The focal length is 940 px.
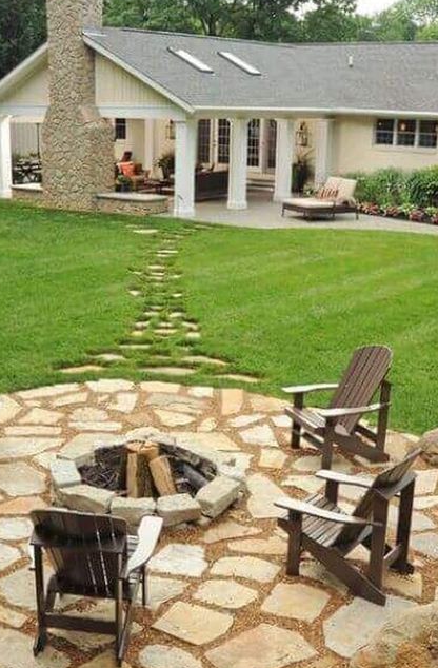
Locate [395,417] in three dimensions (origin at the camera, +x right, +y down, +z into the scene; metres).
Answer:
(1.53, 0.74, 8.26)

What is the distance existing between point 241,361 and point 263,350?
0.53 m

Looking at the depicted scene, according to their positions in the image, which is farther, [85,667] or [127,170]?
[127,170]

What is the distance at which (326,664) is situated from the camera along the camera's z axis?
15.3 feet

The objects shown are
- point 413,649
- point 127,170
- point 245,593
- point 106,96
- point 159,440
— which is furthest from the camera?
point 127,170

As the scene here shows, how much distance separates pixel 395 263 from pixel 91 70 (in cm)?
1020

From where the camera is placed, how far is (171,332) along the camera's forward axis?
11049 mm

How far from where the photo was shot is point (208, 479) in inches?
255

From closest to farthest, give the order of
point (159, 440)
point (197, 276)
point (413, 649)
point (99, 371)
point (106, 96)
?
point (413, 649)
point (159, 440)
point (99, 371)
point (197, 276)
point (106, 96)

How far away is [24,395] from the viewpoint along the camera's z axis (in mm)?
8516

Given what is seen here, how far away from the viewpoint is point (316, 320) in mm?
11691

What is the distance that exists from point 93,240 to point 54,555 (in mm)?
13686

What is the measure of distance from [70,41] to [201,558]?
18880 mm

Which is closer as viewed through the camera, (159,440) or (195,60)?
(159,440)

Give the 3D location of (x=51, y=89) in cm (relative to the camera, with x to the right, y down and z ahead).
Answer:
(-405, -587, 2280)

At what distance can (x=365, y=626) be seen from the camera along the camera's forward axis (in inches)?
197

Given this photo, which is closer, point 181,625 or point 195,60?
point 181,625

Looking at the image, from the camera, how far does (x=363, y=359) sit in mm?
7333

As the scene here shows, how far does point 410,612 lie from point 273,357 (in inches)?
217

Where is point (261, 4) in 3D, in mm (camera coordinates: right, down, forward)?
(1744, -13842, 41020)

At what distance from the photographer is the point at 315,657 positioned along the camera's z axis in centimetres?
470

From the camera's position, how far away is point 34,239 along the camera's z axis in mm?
17762

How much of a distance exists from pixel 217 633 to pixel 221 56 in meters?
22.8
